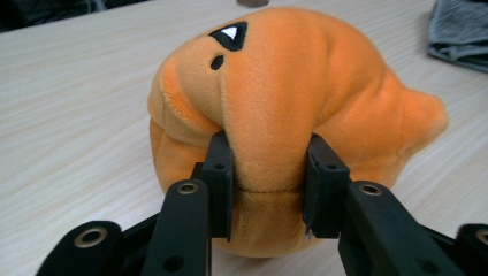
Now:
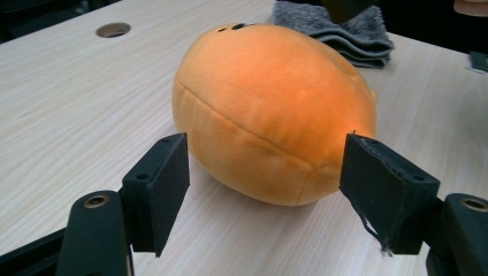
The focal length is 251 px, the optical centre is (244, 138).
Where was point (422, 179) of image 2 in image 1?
on the gripper
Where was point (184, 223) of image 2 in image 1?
hidden
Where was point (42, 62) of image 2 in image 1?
[188, 19]
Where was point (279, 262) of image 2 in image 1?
out of view
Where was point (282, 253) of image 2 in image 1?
out of view
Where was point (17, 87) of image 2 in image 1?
[168, 37]
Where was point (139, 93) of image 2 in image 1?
hidden
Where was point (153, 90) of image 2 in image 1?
hidden
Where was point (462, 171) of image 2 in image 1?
out of view
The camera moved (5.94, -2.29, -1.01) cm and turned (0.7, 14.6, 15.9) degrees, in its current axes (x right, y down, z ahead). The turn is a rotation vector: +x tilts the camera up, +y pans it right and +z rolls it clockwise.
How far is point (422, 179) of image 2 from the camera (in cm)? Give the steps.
In image 1: it moves with the camera, so can't triangulate
Estimated depth ≈ 6.8 cm
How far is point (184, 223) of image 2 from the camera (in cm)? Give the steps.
In image 1: hidden, so can't triangulate
Estimated depth ≈ 18.1 cm
